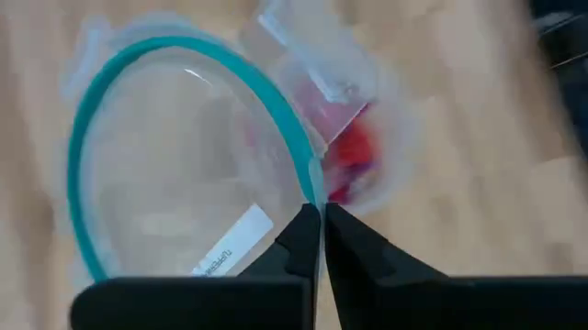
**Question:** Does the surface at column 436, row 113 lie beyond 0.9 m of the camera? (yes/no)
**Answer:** no

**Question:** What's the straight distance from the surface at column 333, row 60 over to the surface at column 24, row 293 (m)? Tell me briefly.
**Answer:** Straight line: 0.418 m.

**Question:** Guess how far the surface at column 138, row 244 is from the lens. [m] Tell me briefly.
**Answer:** Roughly 0.159 m from the viewpoint.

